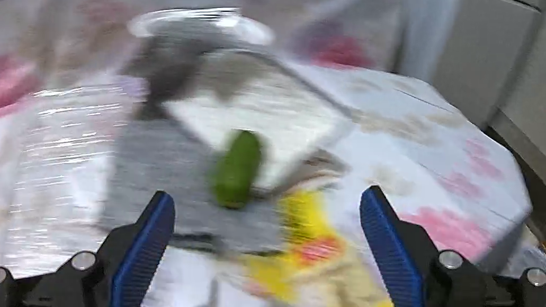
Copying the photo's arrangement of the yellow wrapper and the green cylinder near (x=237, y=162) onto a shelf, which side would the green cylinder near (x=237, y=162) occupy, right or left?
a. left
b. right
a.
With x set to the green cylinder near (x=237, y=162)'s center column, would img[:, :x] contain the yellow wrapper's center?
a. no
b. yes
a.
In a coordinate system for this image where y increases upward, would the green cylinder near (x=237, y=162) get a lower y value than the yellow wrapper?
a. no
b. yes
a.
